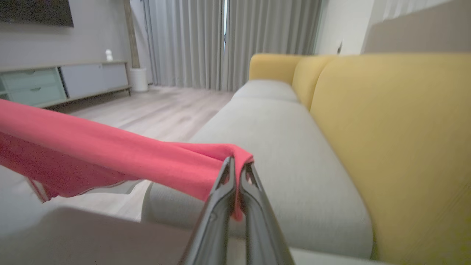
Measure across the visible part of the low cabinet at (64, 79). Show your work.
Actual span ≈ 35.3 cm
Edge pixels: (63, 65), (66, 101)
Span in the image = √((66 − 63)² + (101 − 65)²) = 36 px
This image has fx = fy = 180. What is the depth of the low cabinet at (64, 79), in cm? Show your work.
Depth = focal length × actual span / span in the image = 180 × 35.3 / 36 = 176.5 cm
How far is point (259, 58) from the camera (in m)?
2.39
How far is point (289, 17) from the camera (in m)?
2.82
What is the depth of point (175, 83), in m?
3.60
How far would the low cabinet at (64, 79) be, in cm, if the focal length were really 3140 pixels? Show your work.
Depth = focal length × actual span / span in the image = 3140 × 35.3 / 36 = 3078.9 cm
